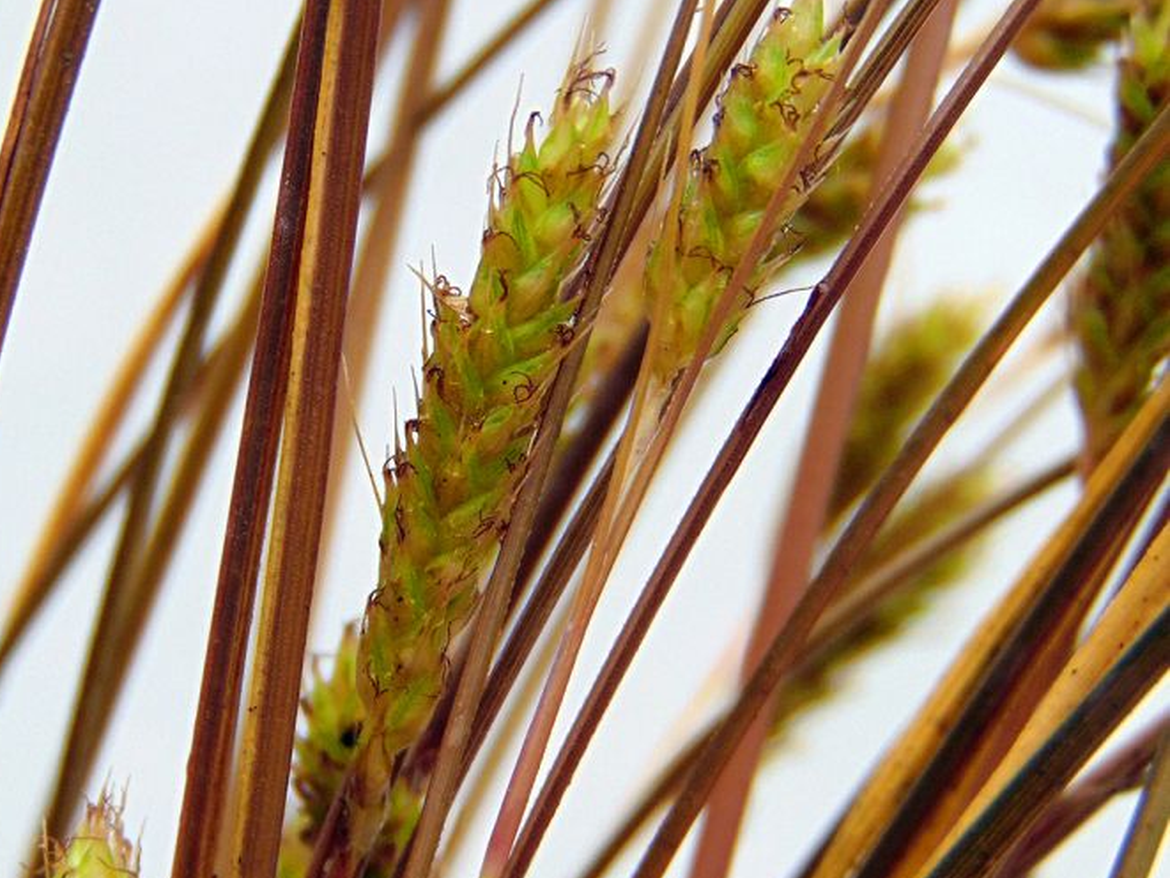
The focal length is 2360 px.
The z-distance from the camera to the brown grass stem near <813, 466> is 0.09 metres.
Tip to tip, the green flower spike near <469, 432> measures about 0.02 metres.
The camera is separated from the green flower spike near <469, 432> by 0.07 metres.
